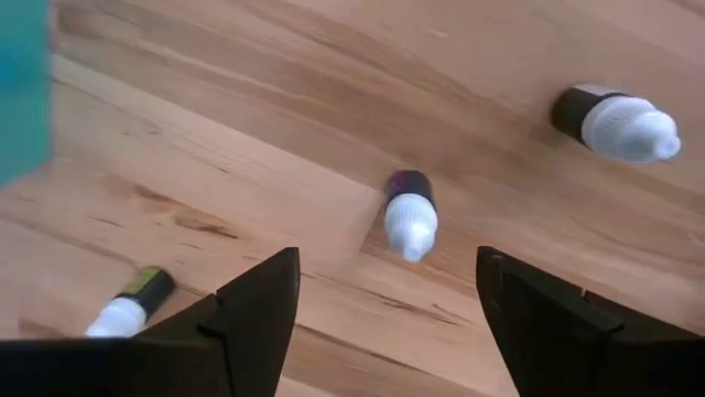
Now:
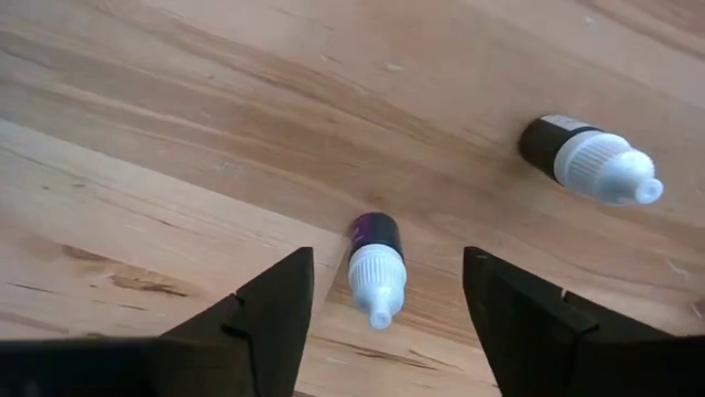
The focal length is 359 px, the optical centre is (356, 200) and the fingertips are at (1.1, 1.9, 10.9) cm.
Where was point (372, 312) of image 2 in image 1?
[405, 248]
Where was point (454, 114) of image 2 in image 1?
[492, 80]
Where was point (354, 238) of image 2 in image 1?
[390, 190]
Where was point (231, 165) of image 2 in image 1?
[284, 120]
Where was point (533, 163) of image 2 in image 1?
[564, 131]
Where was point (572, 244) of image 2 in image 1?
[596, 213]
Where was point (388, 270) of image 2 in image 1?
[421, 215]
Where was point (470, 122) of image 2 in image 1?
[506, 88]
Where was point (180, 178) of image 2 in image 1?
[238, 129]
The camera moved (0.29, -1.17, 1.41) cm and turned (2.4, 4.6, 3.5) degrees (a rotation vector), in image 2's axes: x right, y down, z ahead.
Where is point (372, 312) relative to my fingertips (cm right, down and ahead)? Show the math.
Same point in image 1: (405, 248)
Lens distortion: small
With the camera's turn undone = (405, 248) rotated by (-2.4, -4.6, -3.5) degrees = (379, 261)
Disparity in y = 261 − 312 = -51 px
Pixels from centre = 261 − 200 = 61 px
Depth = (focal length × move down − pixels from centre × move ahead) / disparity = (359 × (-1.17) − 61 × 1.41) / (-51) = (-420.03 − 86.01) / (-51) = -506.04 / (-51) = 9.9 cm
Right of the camera = (x − centre x) × depth / focal length = (372 − 356) × 9.9 / 359 = 0.4 cm
Down from the camera = (y − centre y) × depth / focal length = (312 − 200) × 9.9 / 359 = 3.1 cm
Offset = (right, down, depth) − fingertips = (0.4, 3.1, 9.9) − (1.1, 1.9, 10.9) = (-0.7, 1.2, -1.0) cm
Would closing now pinch that exact spot? yes
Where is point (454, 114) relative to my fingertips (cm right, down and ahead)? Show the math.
Same point in image 1: (492, 80)
Lens distortion: small
With the camera's turn undone = (492, 80) rotated by (-2.4, -4.6, -3.5) degrees = (452, 92)
Disparity in y = 92 − 114 = -22 px
Pixels from centre = 92 − 200 = -108 px
Depth = (focal length × move down − pixels from centre × move ahead) / disparity = (359 × (-1.17) − (-108) × 1.41) / (-22) = (-420.03 − (-152.28)) / (-22) = -267.75 / (-22) = 12.2 cm
Right of the camera = (x − centre x) × depth / focal length = (454 − 356) × 12.2 / 359 = 3.3 cm
Down from the camera = (y − centre y) × depth / focal length = (114 − 200) × 12.2 / 359 = -2.9 cm
Offset = (right, down, depth) − fingertips = (3.3, -2.9, 12.2) − (1.1, 1.9, 10.9) = (2.2, -4.8, 1.3) cm
Would closing now pinch that exact spot? no
